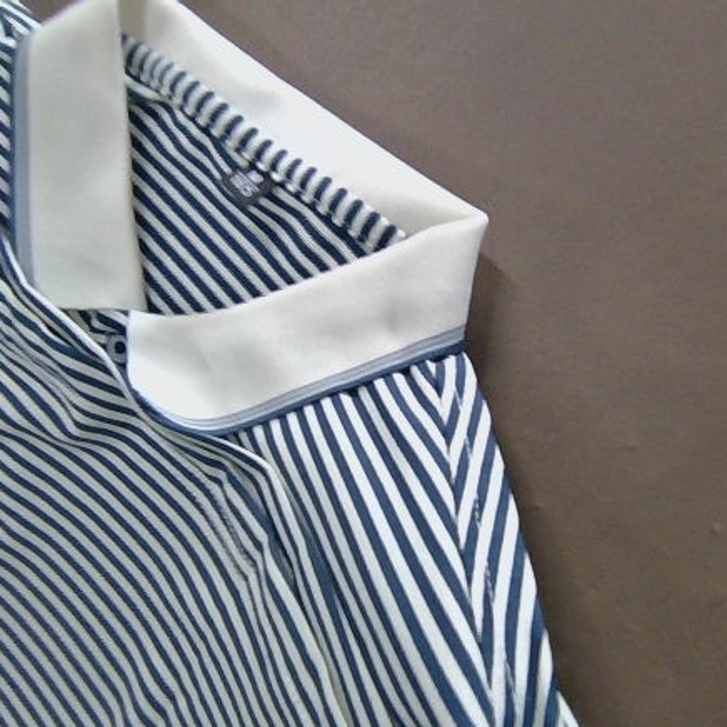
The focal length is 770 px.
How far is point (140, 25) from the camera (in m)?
0.261
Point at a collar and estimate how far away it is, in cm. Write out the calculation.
Position in the image: (222, 367)
Edges: (127, 356), (306, 97)
Size in the image = √((306 - 127)² + (356 - 97)²) = 315 px
Physical size ≈ 10.2 cm
Distance from the camera = focal length · physical size / size in the image = 770 · 10.2 / 315 = 24.9 cm
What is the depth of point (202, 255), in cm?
25.7
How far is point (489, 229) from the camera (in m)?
0.254
